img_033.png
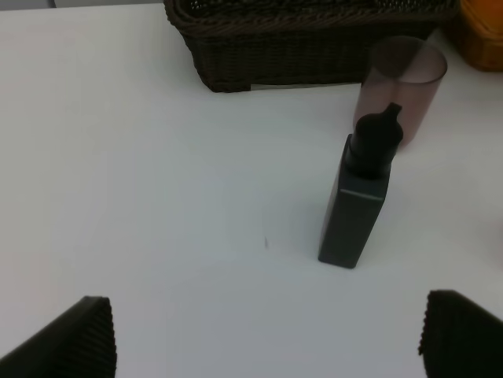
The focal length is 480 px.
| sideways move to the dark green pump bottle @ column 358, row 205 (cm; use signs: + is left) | -6.9 |
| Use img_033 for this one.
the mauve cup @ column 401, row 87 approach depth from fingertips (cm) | 32.2 |
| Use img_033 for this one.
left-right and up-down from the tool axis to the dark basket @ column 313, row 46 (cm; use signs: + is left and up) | [-5.7, 2.0] |
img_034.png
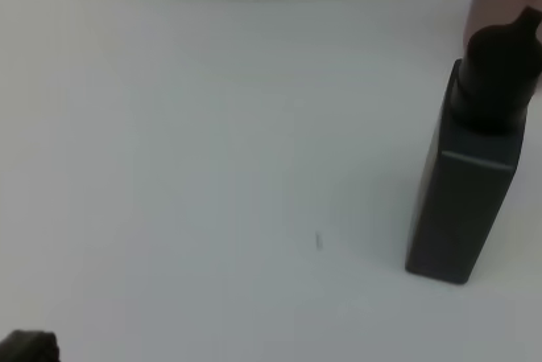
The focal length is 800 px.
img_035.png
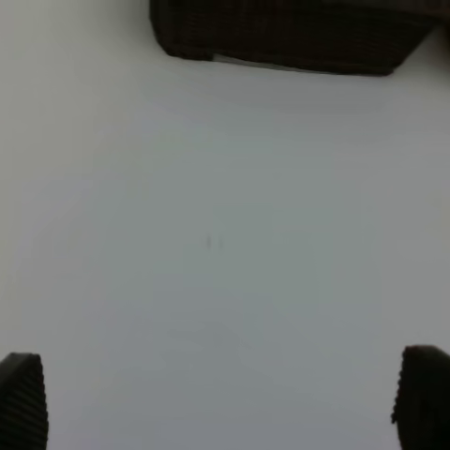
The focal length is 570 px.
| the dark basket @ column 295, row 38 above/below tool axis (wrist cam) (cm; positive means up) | 3.1 |
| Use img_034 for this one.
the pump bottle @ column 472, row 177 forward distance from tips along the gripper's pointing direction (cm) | 20.1 |
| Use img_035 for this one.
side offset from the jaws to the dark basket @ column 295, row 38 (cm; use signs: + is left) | -7.7 |
